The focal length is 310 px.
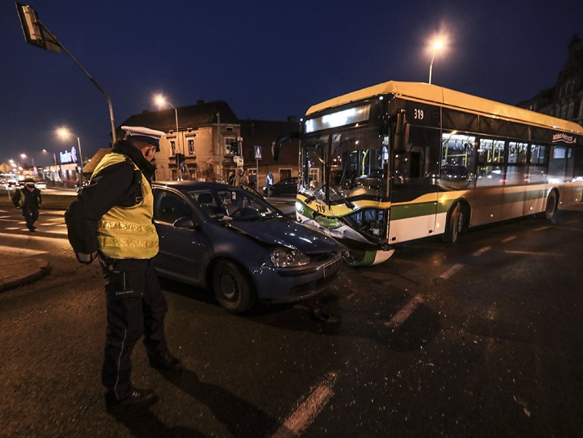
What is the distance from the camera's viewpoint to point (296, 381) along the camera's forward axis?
8.77ft

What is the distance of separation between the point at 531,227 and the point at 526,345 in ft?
27.1

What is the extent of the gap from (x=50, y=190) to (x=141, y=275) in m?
49.5

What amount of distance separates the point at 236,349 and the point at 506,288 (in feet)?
13.8

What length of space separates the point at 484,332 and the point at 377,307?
1187mm

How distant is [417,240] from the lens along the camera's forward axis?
324 inches

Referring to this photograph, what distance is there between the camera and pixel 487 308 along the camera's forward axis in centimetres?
411

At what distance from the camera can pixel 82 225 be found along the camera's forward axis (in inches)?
82.7

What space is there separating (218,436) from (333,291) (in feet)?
9.36

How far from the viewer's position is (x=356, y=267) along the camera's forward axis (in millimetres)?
5779

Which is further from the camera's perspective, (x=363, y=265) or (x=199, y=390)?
(x=363, y=265)

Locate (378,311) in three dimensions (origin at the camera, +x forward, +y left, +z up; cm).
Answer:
(401, -112, -119)

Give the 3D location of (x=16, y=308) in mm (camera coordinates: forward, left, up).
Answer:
(4133, 3766, -1216)

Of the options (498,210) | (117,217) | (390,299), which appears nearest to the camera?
(117,217)

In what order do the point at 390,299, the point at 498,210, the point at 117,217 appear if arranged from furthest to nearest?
the point at 498,210, the point at 390,299, the point at 117,217

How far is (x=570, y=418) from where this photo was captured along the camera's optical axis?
2.27m

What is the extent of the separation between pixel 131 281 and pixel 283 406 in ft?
4.96

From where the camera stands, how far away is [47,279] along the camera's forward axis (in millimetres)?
5315

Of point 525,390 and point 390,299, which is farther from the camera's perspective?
point 390,299

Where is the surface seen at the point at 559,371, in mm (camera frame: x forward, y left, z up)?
(2824, -2396, -1361)

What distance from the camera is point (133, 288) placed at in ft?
7.71

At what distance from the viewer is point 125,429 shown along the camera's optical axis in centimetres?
212

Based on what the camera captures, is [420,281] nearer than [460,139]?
Yes
